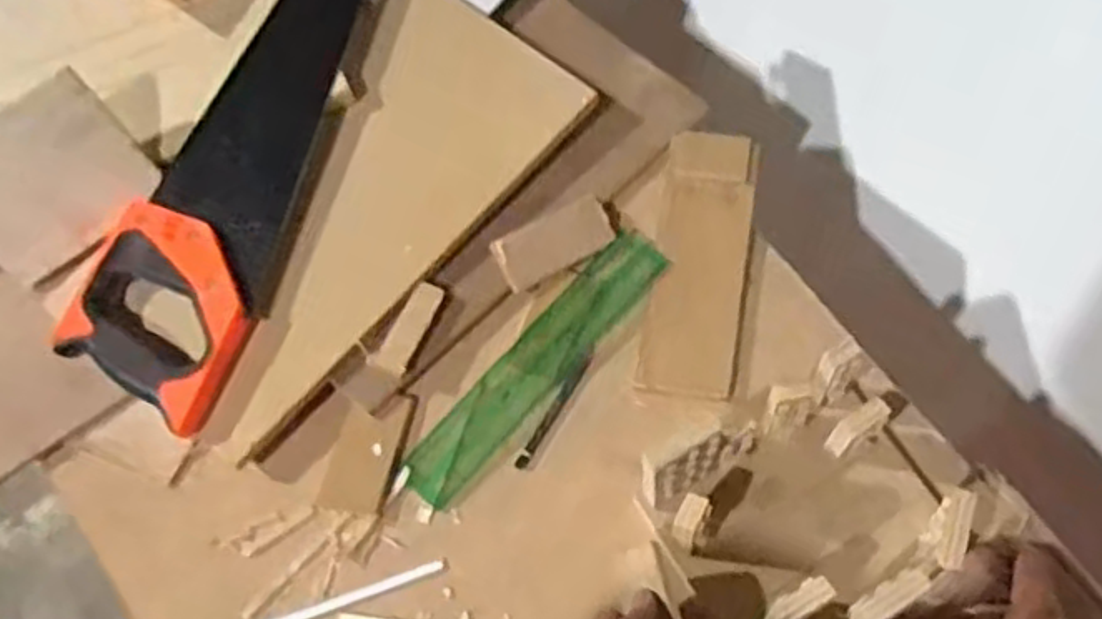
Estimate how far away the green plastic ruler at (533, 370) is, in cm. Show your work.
Endpoints: (654, 244), (417, 501)
True size ~ 26.6 cm
Apparent size = sqrt((654 - 417)**2 + (501 - 244)**2) = 350 px
Focal length ~ 950 px
Depth = focal length * true size / apparent size = 950 * 26.6 / 350 = 72.2 cm
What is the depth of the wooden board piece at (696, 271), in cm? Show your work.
Endpoints: (717, 134), (684, 401)
True size ~ 21.0 cm
Apparent size = sqrt((717 - 684)**2 + (401 - 134)**2) = 269 px
Depth = focal length * true size / apparent size = 950 * 21.0 / 269 = 74.2 cm
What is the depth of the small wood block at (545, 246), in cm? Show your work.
Endpoints: (500, 274), (608, 212)
True size ~ 9.8 cm
Apparent size = sqrt((608 - 500)**2 + (274 - 212)**2) = 125 px
Depth = focal length * true size / apparent size = 950 * 9.8 / 125 = 74.5 cm
